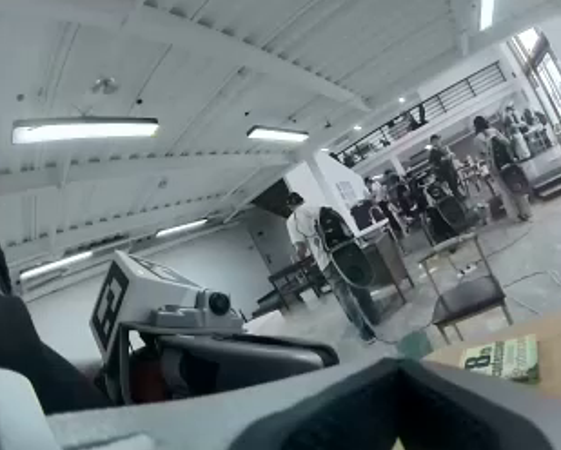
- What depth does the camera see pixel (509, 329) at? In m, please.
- Maybe 0.680 m.
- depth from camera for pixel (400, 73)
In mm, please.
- The camera is 3819 mm from pixel (400, 73).
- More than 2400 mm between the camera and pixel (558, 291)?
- No
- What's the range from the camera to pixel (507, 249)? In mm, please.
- Approximately 2207 mm.
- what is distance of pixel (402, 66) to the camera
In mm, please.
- I'd estimate 3599 mm.
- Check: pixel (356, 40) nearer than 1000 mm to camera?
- No
